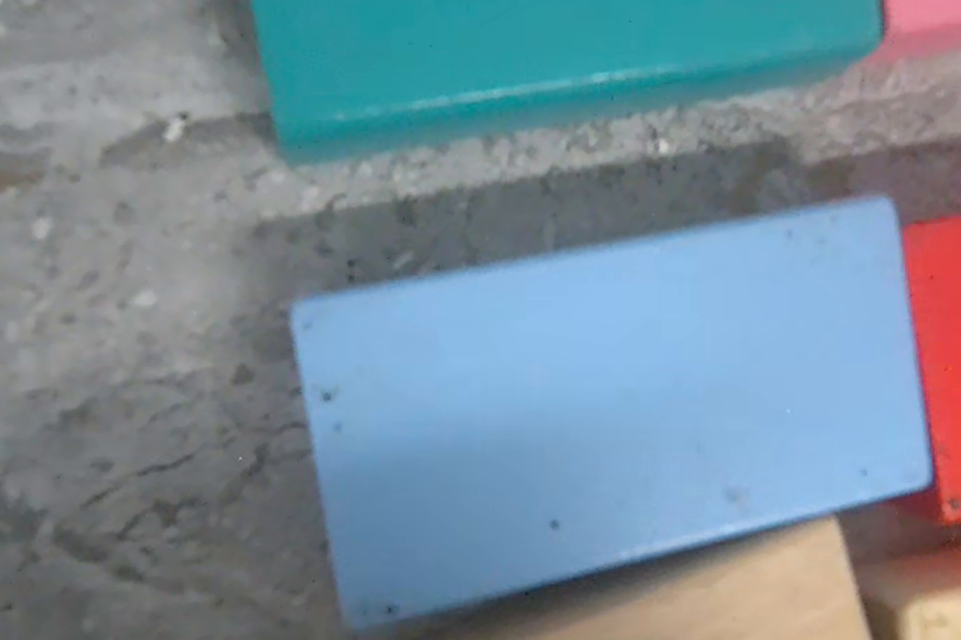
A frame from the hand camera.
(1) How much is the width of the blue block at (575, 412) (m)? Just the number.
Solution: 0.03
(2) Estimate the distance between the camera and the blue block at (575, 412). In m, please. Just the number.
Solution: 0.09
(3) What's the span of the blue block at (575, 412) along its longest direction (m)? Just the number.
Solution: 0.06
